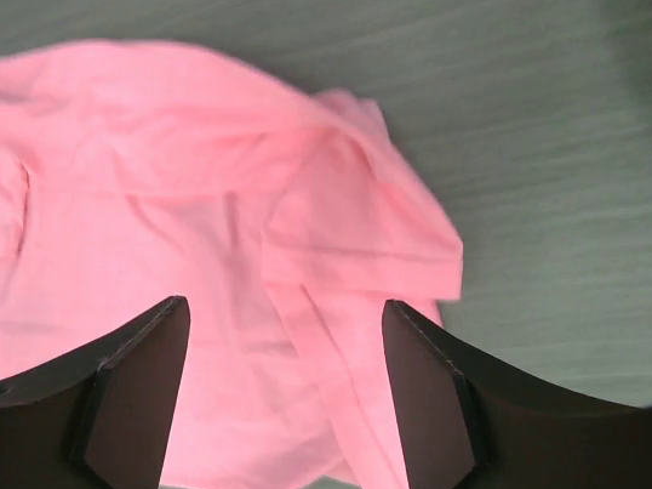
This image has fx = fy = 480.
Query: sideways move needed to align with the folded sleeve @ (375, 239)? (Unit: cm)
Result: Right: 5.4 cm.
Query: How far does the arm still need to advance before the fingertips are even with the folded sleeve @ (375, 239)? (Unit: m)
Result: About 0.111 m.
